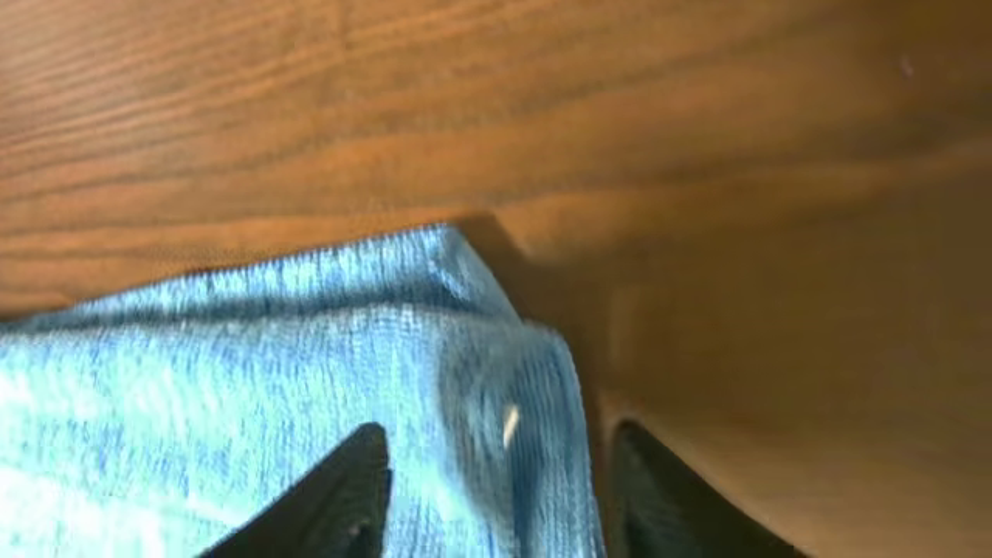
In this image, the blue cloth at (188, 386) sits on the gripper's left.
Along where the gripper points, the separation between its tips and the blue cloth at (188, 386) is 5 cm.
